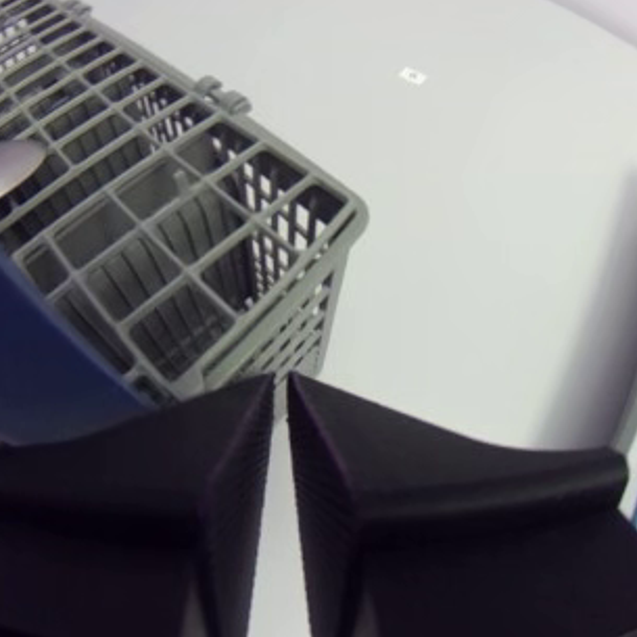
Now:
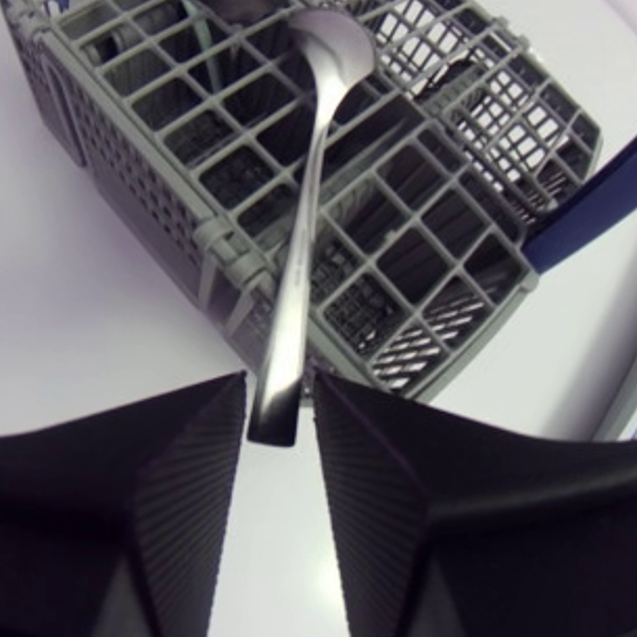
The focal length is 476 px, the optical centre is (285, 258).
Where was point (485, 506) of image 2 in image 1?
on the gripper
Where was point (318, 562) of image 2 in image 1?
out of view
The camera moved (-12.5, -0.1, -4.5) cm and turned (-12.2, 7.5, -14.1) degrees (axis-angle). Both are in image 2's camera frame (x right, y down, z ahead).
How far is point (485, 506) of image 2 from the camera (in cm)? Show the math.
In image 1: it moves with the camera, so can't triangulate
Depth ≈ 3.8 cm
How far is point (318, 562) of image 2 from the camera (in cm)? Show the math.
In image 1: out of view, so can't triangulate
Depth ≈ 19.7 cm
